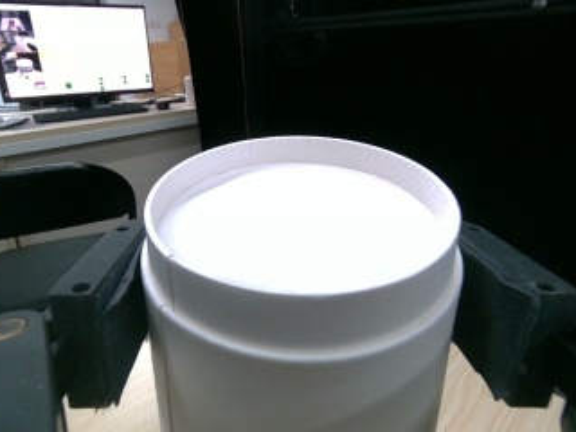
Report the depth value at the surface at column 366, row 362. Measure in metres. ~0.063 m
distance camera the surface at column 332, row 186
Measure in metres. ~0.101 m
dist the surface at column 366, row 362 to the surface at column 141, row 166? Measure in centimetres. ~163.5 cm
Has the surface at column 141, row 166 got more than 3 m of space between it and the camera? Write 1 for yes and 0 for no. 0
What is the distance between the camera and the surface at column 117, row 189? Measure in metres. ~0.859 m
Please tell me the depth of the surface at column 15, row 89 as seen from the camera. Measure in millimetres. ~1406 mm
